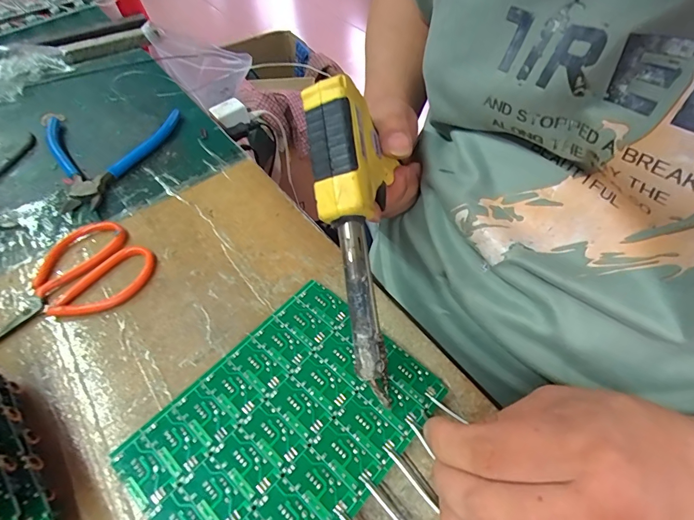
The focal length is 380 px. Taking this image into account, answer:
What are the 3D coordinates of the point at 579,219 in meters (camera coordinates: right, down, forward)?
(0.135, -0.024, 0.221)

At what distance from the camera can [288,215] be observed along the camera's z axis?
1.074 ft

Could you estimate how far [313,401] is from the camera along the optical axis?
22.3cm

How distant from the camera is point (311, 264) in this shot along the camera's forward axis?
0.29 m

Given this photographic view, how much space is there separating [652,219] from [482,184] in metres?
0.09

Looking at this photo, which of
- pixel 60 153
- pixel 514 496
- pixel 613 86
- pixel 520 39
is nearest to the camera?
pixel 514 496

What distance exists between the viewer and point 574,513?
148mm

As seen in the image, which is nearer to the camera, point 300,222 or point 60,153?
point 300,222

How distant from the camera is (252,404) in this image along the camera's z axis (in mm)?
222

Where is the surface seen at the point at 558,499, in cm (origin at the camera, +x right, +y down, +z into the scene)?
(8.3, 9.5, 15.1)

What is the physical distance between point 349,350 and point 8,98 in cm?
49.5

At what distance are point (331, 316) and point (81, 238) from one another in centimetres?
22.2

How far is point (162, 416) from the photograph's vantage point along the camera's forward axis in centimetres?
21.9

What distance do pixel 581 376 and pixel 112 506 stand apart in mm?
273

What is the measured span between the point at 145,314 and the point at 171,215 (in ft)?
0.31

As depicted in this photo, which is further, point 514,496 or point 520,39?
point 520,39

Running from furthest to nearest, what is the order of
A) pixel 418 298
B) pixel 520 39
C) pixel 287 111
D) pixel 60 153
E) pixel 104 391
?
1. pixel 287 111
2. pixel 60 153
3. pixel 418 298
4. pixel 104 391
5. pixel 520 39

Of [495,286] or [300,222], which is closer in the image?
[495,286]

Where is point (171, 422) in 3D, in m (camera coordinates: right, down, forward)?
(-0.099, 0.092, 0.216)

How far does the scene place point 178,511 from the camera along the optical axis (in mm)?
192

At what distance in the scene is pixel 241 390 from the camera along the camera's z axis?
22.7cm

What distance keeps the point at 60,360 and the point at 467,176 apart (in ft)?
0.98

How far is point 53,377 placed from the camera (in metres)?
0.25
